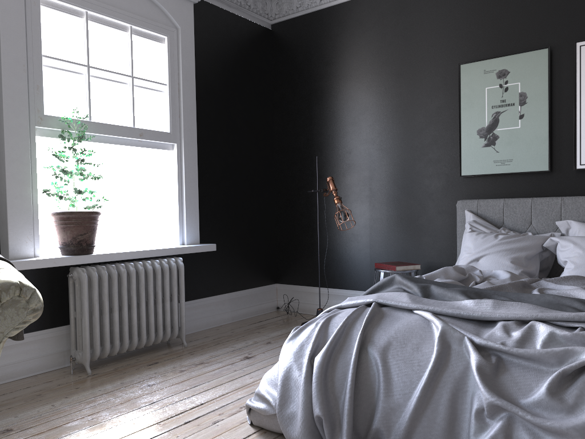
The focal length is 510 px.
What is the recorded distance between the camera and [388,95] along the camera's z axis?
5326mm

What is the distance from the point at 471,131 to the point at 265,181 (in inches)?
96.9

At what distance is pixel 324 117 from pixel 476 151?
1804mm

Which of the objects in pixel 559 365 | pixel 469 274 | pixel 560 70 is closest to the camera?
pixel 559 365

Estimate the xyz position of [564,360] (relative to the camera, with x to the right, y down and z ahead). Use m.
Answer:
(1.08, 0.52, 2.01)

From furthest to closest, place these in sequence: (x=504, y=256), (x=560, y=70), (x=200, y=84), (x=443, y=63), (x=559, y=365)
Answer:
(x=200, y=84)
(x=443, y=63)
(x=560, y=70)
(x=504, y=256)
(x=559, y=365)

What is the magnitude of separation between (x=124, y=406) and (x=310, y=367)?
1.42 meters

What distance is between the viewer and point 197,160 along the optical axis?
509 cm

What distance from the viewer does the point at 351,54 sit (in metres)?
5.57

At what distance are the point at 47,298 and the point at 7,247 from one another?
56cm

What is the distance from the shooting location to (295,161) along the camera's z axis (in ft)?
20.0

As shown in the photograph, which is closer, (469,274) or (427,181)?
(469,274)

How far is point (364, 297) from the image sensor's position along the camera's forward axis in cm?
304

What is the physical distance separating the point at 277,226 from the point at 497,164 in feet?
8.82

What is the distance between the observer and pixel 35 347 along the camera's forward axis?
3920 millimetres

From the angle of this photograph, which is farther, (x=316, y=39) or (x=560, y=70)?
(x=316, y=39)

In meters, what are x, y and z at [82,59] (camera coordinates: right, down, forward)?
(-1.72, -1.40, 4.16)

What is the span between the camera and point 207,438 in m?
2.75

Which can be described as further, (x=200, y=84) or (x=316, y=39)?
(x=316, y=39)

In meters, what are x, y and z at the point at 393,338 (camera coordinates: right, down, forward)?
(0.49, 0.53, 2.48)

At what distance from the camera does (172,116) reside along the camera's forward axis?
4.87m

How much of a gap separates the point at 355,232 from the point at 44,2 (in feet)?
11.8

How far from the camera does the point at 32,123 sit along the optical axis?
3810 millimetres
